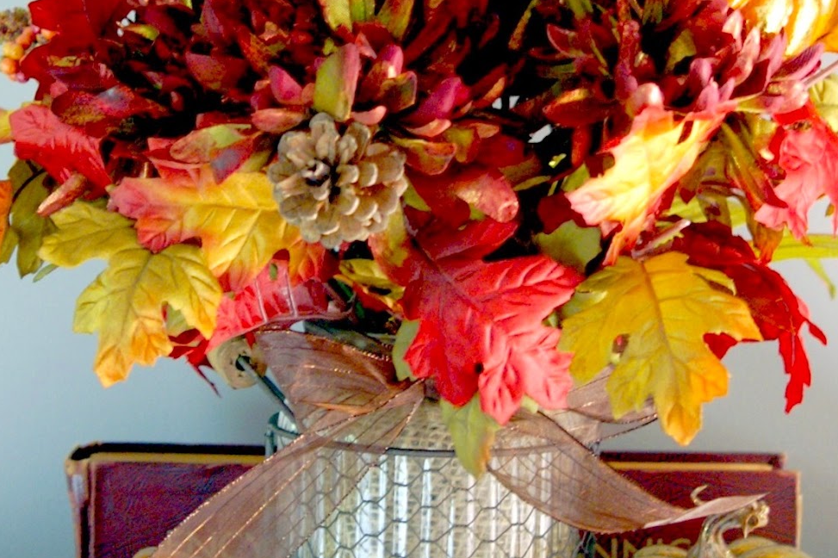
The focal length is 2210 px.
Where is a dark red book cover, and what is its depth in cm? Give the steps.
Pixel: (200, 471)
Edges: (72, 499), (795, 493)
Size in the image = sqrt((795 - 72)^2 + (499 - 493)^2) = 723 px
Actual size: about 37.6 cm
Distance = focal length * actual size / size in the image = 2210 * 37.6 / 723 = 114.9 cm
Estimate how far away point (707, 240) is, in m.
0.965
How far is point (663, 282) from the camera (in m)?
0.927
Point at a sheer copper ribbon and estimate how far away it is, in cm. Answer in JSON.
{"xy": [368, 429], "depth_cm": 101.7}
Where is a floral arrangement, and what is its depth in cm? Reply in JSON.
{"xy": [457, 48], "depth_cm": 92.1}
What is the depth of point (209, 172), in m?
0.898
